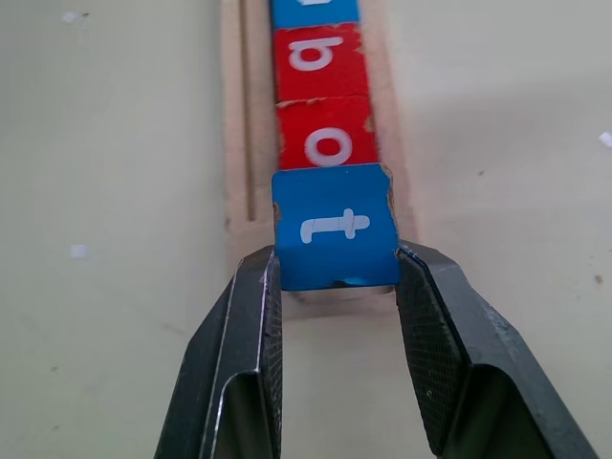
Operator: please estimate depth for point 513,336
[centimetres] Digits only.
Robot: 6.2
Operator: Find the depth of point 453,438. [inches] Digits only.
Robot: 2.5
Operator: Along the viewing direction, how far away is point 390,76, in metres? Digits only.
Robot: 0.138
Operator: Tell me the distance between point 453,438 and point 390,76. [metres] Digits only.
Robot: 0.118
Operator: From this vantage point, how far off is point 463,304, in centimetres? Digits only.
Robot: 6.7
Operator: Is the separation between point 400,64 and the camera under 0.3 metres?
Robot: yes
